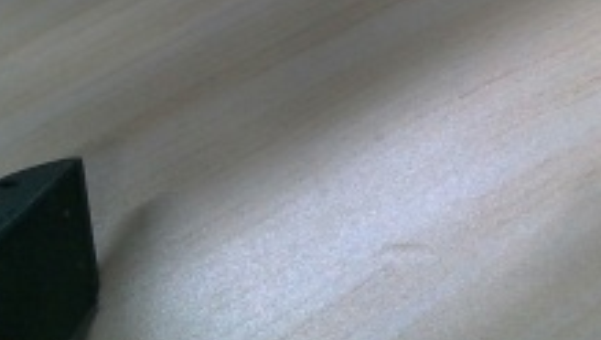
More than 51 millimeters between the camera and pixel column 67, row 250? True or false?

true

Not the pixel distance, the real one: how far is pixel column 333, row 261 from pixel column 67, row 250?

about 57 millimeters

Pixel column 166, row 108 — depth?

about 141 millimeters

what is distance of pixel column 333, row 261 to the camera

about 127 millimeters

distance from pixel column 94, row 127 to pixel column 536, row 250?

about 103 millimeters

